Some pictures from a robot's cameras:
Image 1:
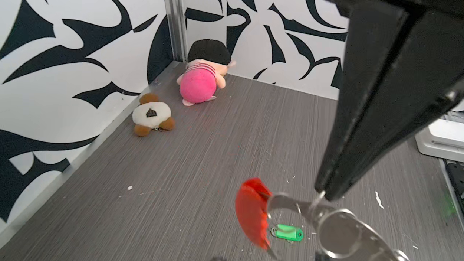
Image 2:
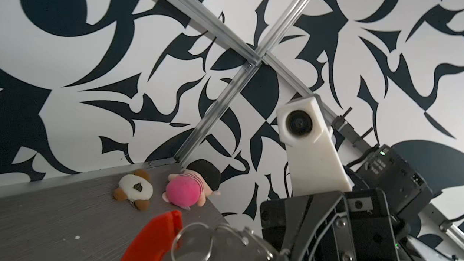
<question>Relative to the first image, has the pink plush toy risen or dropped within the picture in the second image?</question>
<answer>dropped</answer>
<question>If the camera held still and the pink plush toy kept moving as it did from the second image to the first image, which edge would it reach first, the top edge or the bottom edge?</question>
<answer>the top edge</answer>
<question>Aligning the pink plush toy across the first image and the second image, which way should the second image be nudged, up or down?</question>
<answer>up</answer>
